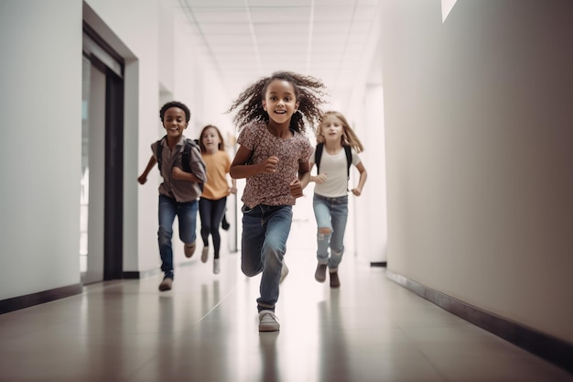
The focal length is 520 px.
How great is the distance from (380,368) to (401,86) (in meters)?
3.08

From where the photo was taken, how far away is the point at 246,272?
2.93 metres

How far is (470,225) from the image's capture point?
2.68m

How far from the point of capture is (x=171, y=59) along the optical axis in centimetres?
699

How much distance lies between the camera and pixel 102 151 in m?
5.48

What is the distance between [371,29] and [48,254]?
18.0 ft

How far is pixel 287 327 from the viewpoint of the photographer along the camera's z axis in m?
2.54

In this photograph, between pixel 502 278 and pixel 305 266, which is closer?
pixel 502 278

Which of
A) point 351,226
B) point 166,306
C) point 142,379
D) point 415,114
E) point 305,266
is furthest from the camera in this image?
point 351,226

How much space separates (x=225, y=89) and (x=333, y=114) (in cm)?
665

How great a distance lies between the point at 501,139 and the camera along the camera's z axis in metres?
2.21

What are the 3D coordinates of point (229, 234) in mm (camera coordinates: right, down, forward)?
(-1319, 992, 12070)

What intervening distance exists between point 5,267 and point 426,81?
289cm

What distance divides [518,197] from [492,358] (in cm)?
63

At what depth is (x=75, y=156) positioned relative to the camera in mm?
4051

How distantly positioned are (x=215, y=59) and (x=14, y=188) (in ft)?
19.9

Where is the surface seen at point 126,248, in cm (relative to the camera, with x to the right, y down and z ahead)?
(-168, 61, 551)

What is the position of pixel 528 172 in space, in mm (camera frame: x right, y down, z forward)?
(906, -68, 1958)

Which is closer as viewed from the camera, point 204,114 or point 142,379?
point 142,379

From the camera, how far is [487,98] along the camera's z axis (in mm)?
2371

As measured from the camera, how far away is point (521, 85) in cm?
201

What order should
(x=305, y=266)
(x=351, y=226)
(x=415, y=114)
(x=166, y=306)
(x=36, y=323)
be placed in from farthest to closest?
(x=351, y=226)
(x=305, y=266)
(x=415, y=114)
(x=166, y=306)
(x=36, y=323)

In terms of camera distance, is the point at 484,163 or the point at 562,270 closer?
the point at 562,270
